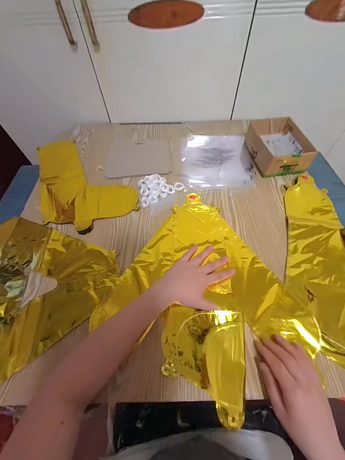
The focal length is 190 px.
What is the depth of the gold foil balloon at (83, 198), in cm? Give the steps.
Edges: (39, 195), (138, 195)
True size ≈ 28.7 cm
Apparent size = 138 − 39 = 99 px
Depth = focal length × true size / apparent size = 190 × 28.7 / 99 = 55.1 cm
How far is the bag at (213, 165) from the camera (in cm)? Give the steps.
Edges: (181, 163), (252, 163)
True size ≈ 22.1 cm
Apparent size = 252 − 181 = 71 px
Depth = focal length × true size / apparent size = 190 × 22.1 / 71 = 59.1 cm
